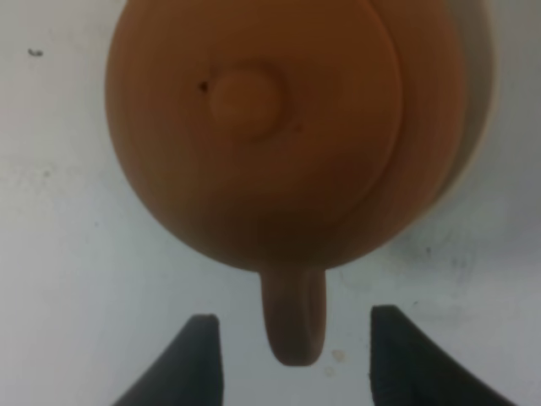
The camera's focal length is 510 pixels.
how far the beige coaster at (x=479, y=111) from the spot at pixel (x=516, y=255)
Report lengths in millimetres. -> about 49 millimetres
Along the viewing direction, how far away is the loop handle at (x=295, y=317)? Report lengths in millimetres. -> about 126 millimetres
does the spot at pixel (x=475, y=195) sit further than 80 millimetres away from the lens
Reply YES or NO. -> YES
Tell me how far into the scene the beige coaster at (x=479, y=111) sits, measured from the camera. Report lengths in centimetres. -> about 15.5 centimetres
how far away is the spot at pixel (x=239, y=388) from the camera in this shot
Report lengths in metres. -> about 0.202 metres
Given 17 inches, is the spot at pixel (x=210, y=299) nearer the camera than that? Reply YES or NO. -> YES
